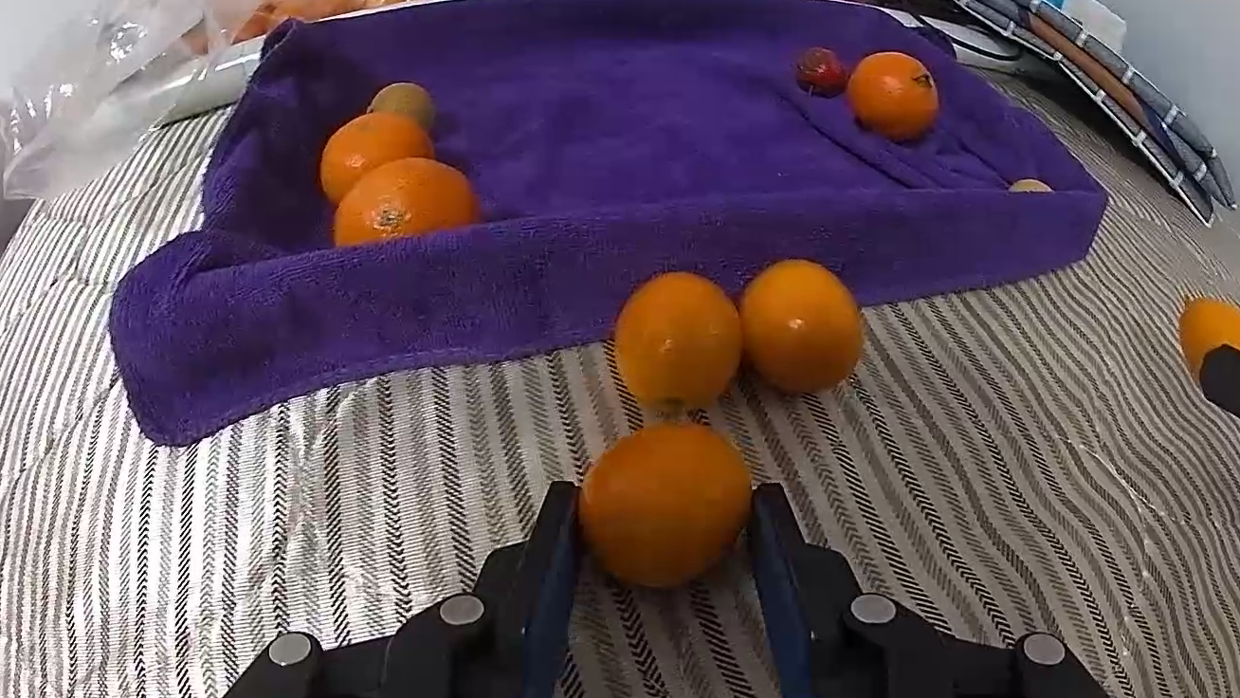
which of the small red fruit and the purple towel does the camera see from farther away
small red fruit

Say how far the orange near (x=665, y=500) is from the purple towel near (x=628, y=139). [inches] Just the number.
6.4

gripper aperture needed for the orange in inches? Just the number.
1.3

